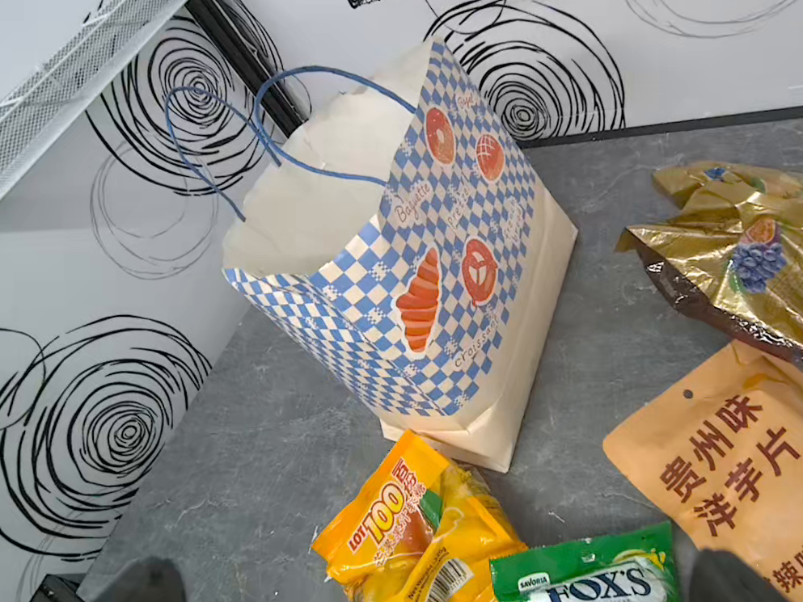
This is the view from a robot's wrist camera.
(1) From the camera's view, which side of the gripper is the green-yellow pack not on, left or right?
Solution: Left
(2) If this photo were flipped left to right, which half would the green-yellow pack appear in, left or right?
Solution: Left
